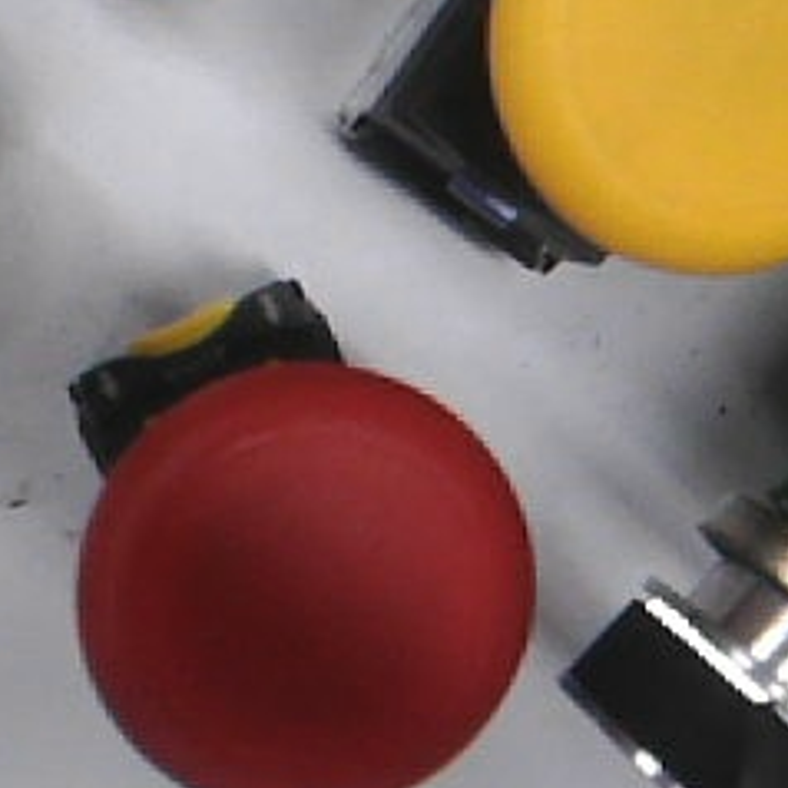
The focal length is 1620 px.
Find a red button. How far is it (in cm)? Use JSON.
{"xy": [306, 554], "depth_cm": 13.2}
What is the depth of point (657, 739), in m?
0.15
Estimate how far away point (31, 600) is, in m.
0.21
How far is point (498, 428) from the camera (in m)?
0.21
